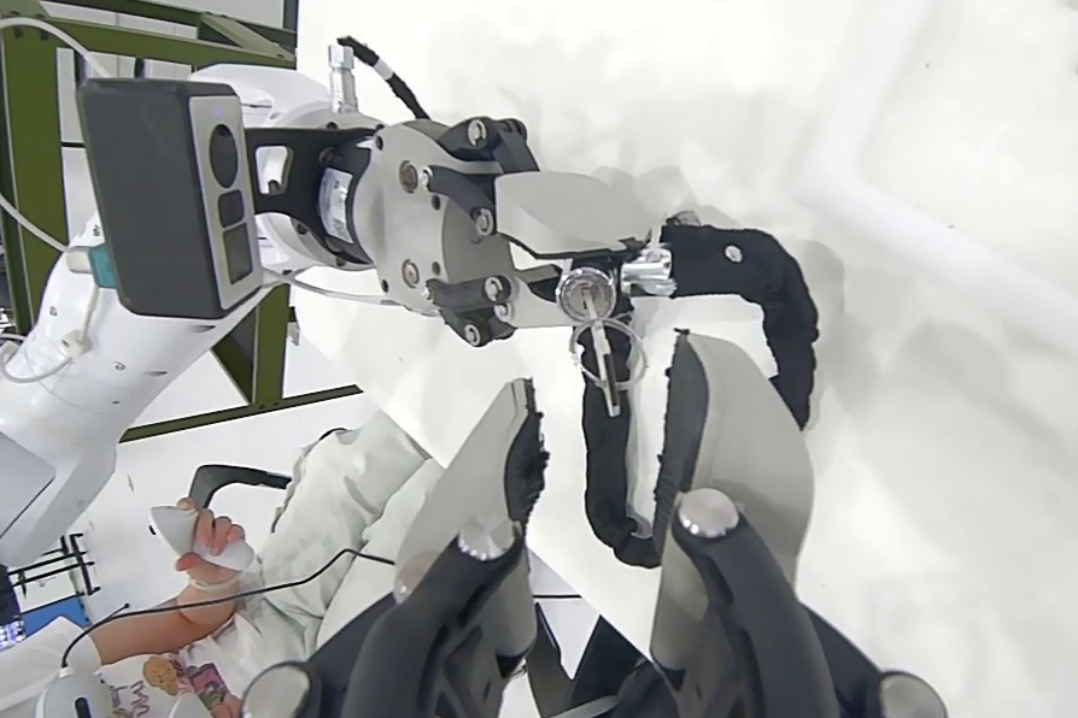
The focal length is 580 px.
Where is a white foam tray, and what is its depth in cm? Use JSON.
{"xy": [1065, 254], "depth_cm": 17.4}
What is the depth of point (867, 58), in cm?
19.3
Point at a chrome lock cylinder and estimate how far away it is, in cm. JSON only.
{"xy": [586, 293], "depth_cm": 18.9}
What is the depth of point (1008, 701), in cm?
25.1
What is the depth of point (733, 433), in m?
0.105
